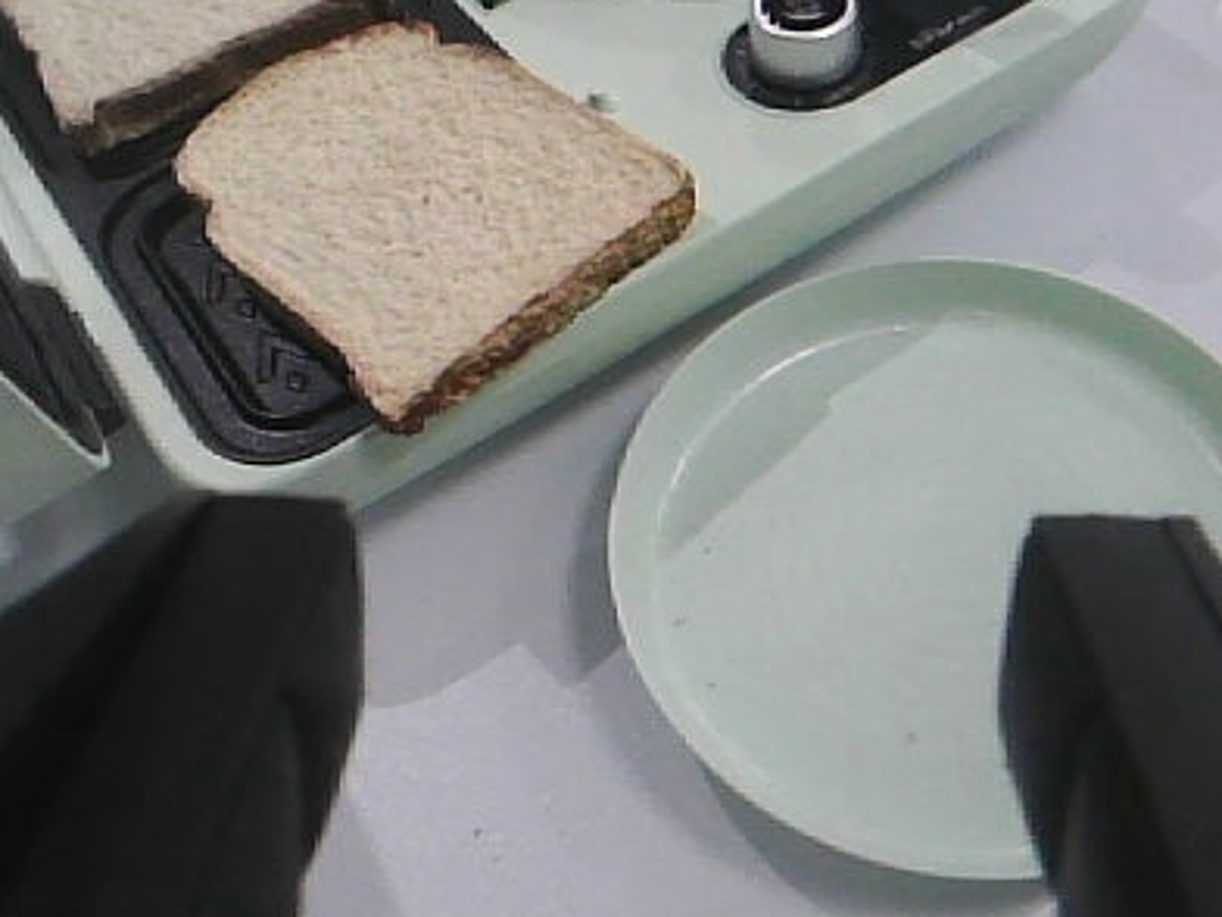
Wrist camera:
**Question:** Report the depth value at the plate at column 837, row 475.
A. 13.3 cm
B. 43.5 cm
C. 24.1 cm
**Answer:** B.

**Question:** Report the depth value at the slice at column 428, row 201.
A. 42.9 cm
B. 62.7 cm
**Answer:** A.

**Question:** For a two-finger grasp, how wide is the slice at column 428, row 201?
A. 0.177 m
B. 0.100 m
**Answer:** B.

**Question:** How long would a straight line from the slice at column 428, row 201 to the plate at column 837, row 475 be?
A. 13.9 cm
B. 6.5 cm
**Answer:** A.

